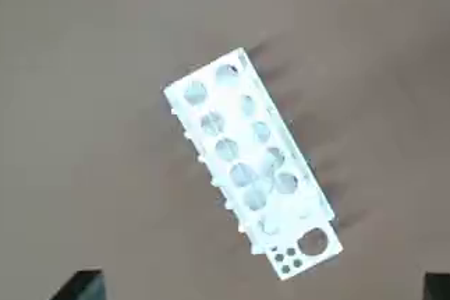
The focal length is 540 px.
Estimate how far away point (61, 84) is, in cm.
59.9
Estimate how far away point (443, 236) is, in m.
0.634
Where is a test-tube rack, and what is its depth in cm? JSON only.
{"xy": [252, 165], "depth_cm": 52.2}
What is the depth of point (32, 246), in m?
0.628
